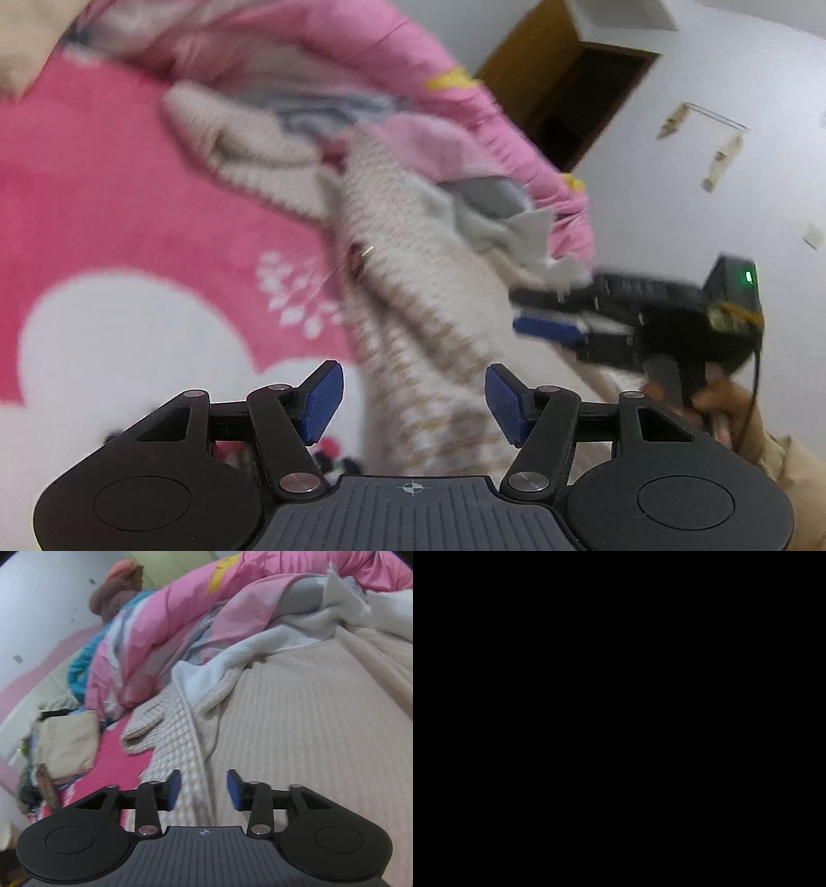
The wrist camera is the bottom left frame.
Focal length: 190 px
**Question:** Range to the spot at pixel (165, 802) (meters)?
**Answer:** 0.088 meters

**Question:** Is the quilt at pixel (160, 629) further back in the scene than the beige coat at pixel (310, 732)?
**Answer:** Yes

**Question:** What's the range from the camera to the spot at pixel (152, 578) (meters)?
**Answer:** 1.593 meters

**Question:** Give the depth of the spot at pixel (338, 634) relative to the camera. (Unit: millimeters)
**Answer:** 275 millimeters

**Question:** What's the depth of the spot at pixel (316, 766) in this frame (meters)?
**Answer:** 0.168 meters

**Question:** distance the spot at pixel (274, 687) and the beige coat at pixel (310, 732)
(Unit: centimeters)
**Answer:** 12.1 centimeters

